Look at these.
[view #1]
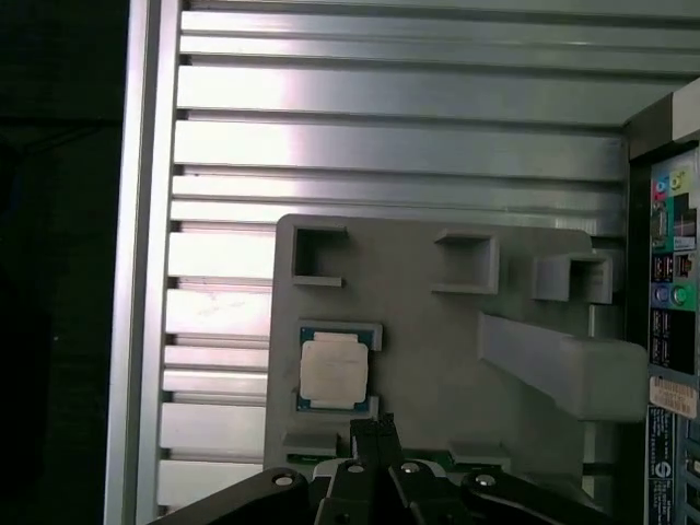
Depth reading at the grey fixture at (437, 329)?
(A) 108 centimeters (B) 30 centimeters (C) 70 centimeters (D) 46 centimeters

(B)

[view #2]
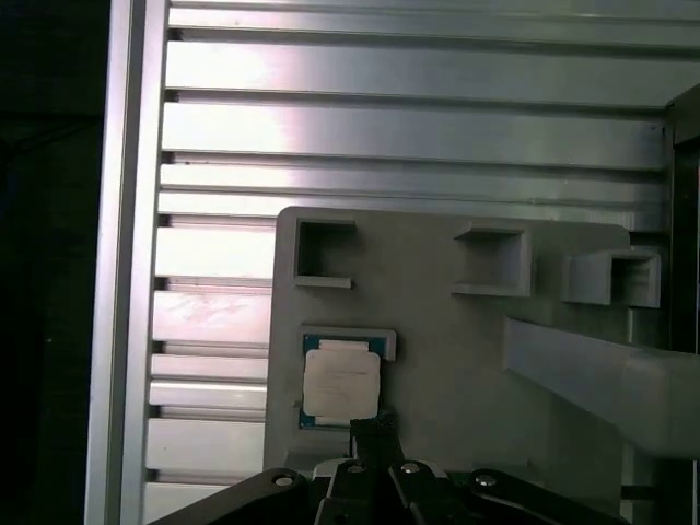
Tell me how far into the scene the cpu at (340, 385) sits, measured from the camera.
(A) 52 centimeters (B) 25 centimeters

(B)

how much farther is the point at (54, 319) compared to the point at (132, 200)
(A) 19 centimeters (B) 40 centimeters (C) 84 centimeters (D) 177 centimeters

(C)

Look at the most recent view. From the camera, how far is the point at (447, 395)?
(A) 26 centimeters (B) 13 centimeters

(A)

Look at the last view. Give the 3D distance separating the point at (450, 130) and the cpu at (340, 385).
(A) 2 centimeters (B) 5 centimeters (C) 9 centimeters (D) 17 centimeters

(D)

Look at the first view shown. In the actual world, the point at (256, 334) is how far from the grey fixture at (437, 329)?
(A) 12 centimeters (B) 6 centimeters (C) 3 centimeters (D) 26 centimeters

(A)

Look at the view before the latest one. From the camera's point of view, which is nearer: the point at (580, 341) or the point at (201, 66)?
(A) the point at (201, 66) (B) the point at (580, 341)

(B)

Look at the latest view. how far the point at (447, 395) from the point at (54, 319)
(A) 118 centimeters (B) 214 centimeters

(A)

